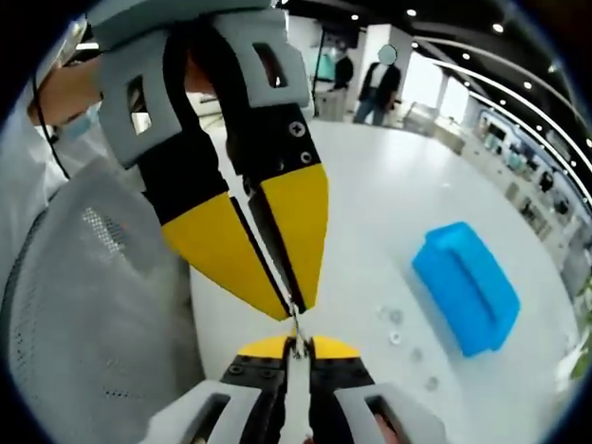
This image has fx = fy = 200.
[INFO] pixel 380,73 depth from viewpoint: 1531 mm
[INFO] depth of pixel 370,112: 1866 mm
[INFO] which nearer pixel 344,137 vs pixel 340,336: Pixel 340,336
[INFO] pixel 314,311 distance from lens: 187 mm
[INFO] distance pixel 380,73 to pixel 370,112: 484 mm
